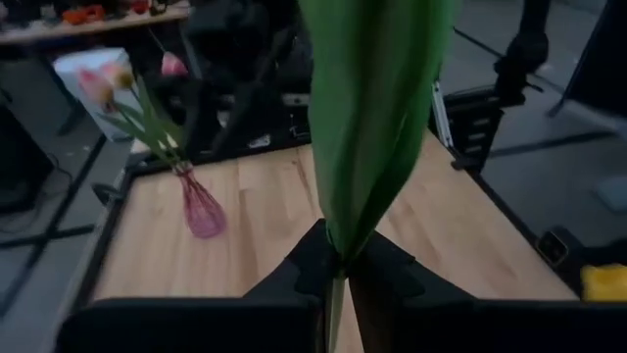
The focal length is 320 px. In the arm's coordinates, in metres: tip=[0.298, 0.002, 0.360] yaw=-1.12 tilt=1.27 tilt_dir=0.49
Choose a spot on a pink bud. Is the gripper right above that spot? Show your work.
Pink bud: at (172, 67)
Going straight down, the gripper lands at: (344, 234)
Gap right in the picture ≈ -0.179 m
Gap up in the picture ≈ 0.290 m
Picture right, in the arm's axes = (cos(yaw), sin(yaw)) = (cos(-1.12), sin(-1.12)) = (0.436, -0.900)
Picture up, in the arm's axes = (-sin(yaw), cos(yaw)) = (0.900, 0.436)
Move = gap right * picture right + gap up * picture up = -0.179 * (0.436, -0.900) + 0.290 * (0.900, 0.436) = (0.183, 0.288) m
New position = tip + move = (0.298, 0.002) + (0.183, 0.288) = (0.481, 0.290) m
Distance to move = sqrt(0.183^2 + 0.288^2) = 0.341 m
Lined up (within 0.02 m)? 0.341 >= 0.02, so no
